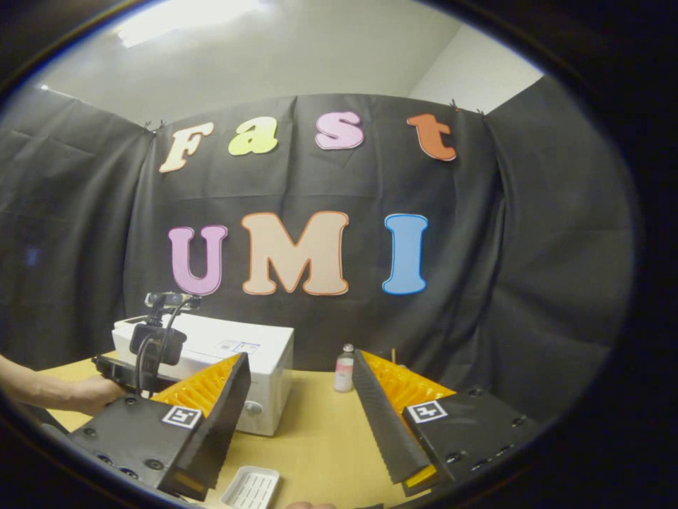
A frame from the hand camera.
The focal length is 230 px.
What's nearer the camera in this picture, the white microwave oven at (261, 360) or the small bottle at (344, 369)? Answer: Pretty sure it's the white microwave oven.
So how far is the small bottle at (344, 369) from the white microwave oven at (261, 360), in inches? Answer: Roughly 12.5 in in a straight line.
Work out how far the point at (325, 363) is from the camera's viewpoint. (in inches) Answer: It's roughly 28.1 in from the lens.
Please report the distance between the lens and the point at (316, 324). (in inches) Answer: Maybe 28.2 in.
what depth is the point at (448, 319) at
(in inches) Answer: I'd say 29.1 in.
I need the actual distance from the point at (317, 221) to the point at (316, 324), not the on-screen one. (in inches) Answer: approx 15.2 in
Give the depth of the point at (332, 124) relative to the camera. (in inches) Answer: I'd say 30.2 in.
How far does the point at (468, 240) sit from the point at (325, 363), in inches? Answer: Estimated: 27.8 in.
